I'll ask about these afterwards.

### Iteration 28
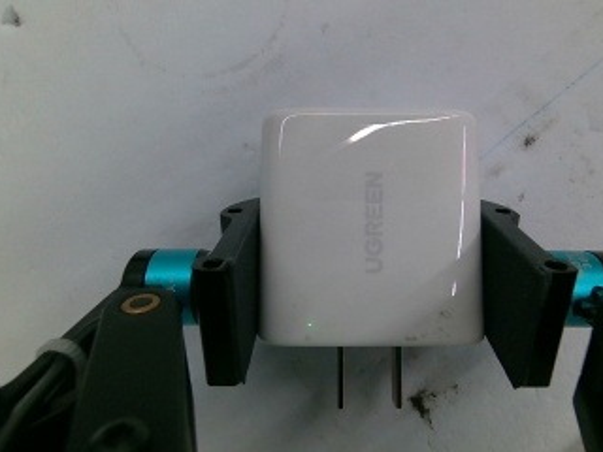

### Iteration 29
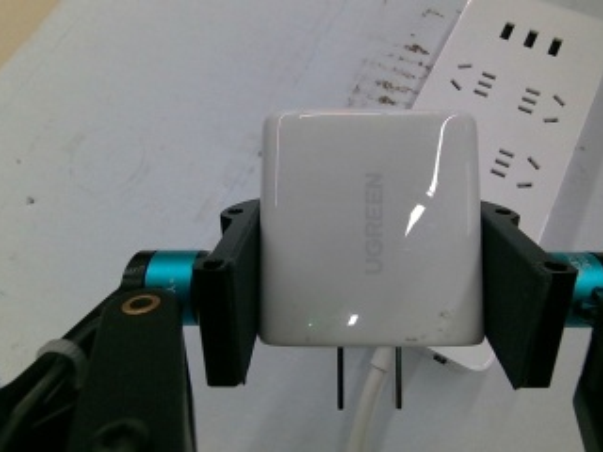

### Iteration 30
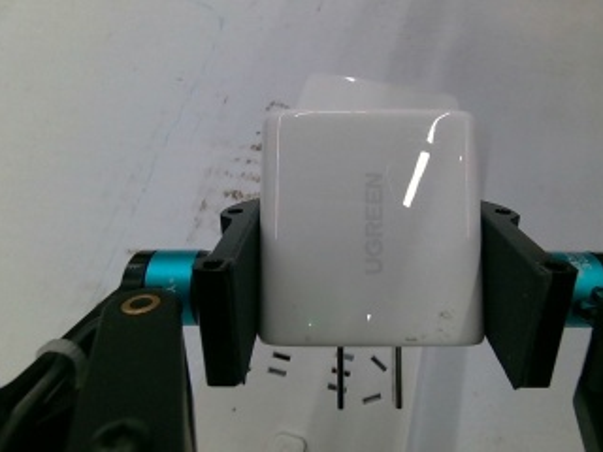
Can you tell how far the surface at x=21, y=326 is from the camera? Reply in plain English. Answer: Estimated at 21.9 cm.
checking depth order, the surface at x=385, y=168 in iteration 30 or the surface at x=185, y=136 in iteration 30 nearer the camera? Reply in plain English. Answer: The nearer one is the surface at x=385, y=168 in iteration 30.
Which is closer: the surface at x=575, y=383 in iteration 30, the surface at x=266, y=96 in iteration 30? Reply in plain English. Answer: The surface at x=575, y=383 in iteration 30 is closer to the camera.
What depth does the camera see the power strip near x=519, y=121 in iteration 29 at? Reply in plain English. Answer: It's roughly 21.0 cm from the lens.
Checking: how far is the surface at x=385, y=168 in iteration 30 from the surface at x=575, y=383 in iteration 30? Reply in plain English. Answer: It's about 17.2 cm.
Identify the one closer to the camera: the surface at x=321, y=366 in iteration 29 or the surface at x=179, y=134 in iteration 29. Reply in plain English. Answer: Looks like the surface at x=321, y=366 in iteration 29.
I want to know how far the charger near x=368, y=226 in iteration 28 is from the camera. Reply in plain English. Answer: Somewhere near 7.3 cm.
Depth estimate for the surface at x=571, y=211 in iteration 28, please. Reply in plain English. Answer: Maybe 10.5 cm.
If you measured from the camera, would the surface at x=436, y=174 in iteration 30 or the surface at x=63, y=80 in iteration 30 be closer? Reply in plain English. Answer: The nearer one is the surface at x=436, y=174 in iteration 30.
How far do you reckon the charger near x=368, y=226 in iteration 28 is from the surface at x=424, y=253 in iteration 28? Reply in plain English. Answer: Close to 1.1 cm.
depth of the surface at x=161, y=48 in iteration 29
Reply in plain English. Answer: The camera is 29.7 cm from the surface at x=161, y=48 in iteration 29.
